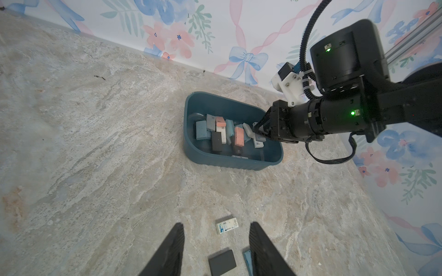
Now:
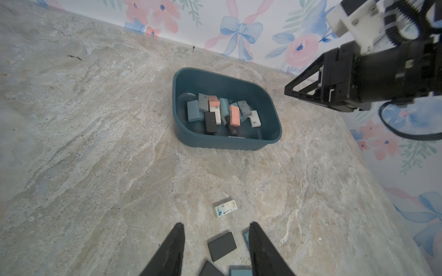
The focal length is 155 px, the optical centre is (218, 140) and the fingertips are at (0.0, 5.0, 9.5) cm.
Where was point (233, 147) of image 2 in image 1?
[237, 166]
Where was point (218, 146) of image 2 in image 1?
[222, 164]
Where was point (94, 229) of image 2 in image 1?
[104, 237]
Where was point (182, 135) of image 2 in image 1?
[190, 152]
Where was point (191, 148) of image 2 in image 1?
[197, 165]
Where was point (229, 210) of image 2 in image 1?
[231, 227]
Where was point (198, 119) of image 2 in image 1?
[205, 137]
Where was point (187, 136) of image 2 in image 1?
[194, 153]
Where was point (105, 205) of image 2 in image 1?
[115, 215]
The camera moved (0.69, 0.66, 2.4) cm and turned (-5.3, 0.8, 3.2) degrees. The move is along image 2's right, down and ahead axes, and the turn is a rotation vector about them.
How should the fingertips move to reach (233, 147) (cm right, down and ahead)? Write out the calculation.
Match in image 1: (237, 166)
Lens distortion: small
With the camera's turn undone = (237, 166) rotated by (5.3, -0.8, -3.2) degrees = (236, 150)
Parallax in x = 236 - 233 = 3 px, too small to triangulate
Estimated depth ≈ 33.0 cm
Right of the camera = (x - centre x) · depth / focal length = (233 - 218) · 33.0 / 155 = 3.2 cm
Down from the camera = (y - centre y) · depth / focal length = (147 - 140) · 33.0 / 155 = 1.5 cm
Offset = (right, down, depth) - fingertips = (3.2, 1.5, 33.0) - (0.0, 5.0, 9.5) = (3.2, -3.5, 23.5) cm
Would closing now pinch that exact spot? no
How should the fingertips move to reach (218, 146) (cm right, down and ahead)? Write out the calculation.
Match in image 1: (222, 164)
Lens distortion: small
With the camera's turn undone = (222, 164) rotated by (5.3, -0.8, -3.2) degrees = (221, 149)
Parallax in x = 221 - 218 = 3 px, too small to triangulate
Estimated depth ≈ 32.5 cm
Right of the camera = (x - centre x) · depth / focal length = (218 - 218) · 32.5 / 155 = 0.0 cm
Down from the camera = (y - centre y) · depth / focal length = (146 - 140) · 32.5 / 155 = 1.3 cm
Offset = (right, down, depth) - fingertips = (0.0, 1.3, 32.5) - (0.0, 5.0, 9.5) = (0.0, -3.7, 23.0) cm
Would closing now pinch that exact spot? no
